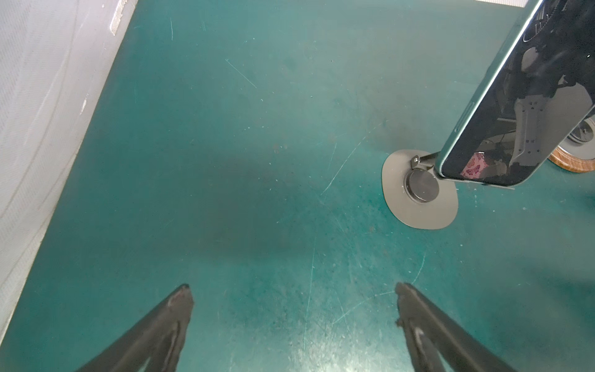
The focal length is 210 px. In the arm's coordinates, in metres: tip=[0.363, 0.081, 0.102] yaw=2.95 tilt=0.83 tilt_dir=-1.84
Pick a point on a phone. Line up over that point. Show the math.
Phone: pixel (521, 96)
Spot straight below the gripper: (283, 283)
Error right in the picture ~ 0.139 m
Error up in the picture ~ 0.102 m
Picture right, in the arm's axes = (cos(yaw), sin(yaw)) = (cos(2.95), sin(2.95)) = (-0.982, 0.190)
Picture up, in the arm's axes = (-sin(yaw), cos(yaw)) = (-0.190, -0.982)
Move = error right * picture right + error up * picture up = 0.139 * (-0.982, 0.190) + 0.102 * (-0.190, -0.982) = (-0.156, -0.074) m
New position = tip + move = (0.363, 0.081) + (-0.156, -0.074) = (0.207, 0.007) m
Length of the move = sqrt((-0.156)**2 + (-0.074)**2) = 0.173 m
Lined up before moving (within 0.02 m)? 0.173 >= 0.02, so no
